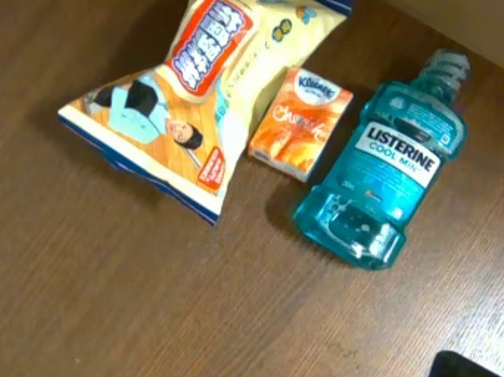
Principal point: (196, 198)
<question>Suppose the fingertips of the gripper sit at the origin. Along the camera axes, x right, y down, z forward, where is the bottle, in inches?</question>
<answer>(4.5, -1.0, 9.7)</answer>
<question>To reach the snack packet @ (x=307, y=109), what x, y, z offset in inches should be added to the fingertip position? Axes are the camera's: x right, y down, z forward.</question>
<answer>(3.3, -4.0, 10.6)</answer>
